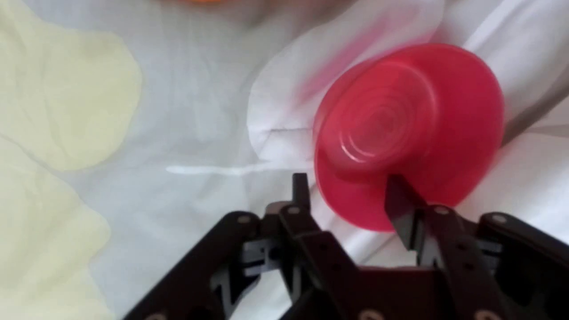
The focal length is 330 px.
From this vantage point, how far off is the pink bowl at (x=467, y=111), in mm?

201 millimetres

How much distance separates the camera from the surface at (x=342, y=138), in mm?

217 millimetres

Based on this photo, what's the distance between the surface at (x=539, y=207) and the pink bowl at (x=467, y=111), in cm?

7.0 centimetres

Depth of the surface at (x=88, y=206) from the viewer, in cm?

24.1 centimetres

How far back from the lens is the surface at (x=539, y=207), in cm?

19.4 centimetres

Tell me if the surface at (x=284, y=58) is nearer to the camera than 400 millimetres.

Yes

